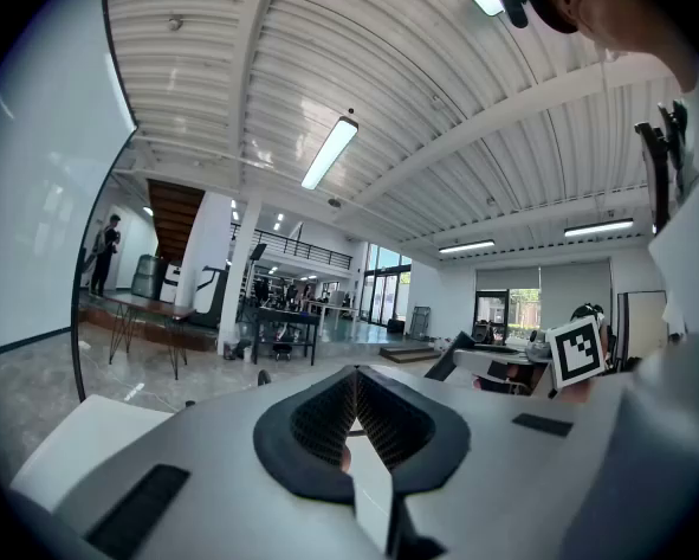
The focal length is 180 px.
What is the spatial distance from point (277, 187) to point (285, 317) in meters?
2.25

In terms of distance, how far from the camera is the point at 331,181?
251.7 centimetres

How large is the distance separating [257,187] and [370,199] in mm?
2015

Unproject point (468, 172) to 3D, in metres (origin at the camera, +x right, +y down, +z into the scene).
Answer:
(1.467, -1.334, 1.747)

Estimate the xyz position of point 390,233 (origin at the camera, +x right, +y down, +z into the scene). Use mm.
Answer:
(975, -1094, 4072)

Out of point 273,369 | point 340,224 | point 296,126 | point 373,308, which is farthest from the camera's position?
point 373,308

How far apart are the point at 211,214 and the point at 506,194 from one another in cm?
501.8

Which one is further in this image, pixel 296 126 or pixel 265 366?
pixel 265 366

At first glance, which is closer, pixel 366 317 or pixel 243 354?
pixel 243 354

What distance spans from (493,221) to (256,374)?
4436mm

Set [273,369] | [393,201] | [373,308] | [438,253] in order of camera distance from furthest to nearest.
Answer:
1. [373,308]
2. [438,253]
3. [393,201]
4. [273,369]

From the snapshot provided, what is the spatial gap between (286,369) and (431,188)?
3.43 metres

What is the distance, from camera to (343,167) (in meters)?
2.18

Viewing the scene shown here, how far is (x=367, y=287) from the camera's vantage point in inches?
222.70

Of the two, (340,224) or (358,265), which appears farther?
(358,265)

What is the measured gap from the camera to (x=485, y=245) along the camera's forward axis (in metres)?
2.85

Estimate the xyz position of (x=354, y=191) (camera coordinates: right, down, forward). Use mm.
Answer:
(71, -1425, 2683)

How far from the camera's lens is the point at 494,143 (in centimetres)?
123.8

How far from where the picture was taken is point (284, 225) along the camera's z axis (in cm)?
532.4

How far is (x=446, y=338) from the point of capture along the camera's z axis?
15.527 feet

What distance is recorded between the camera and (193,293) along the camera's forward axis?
104.43 inches

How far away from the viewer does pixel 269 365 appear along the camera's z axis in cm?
250.5

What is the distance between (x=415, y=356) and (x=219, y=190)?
5.25m
